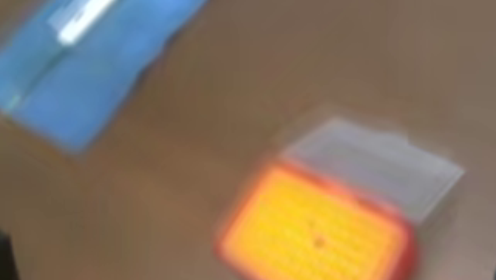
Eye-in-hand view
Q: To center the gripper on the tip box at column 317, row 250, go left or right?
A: Right
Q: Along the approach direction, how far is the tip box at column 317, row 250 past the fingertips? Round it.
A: 18 cm
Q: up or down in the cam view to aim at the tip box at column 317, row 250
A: Down
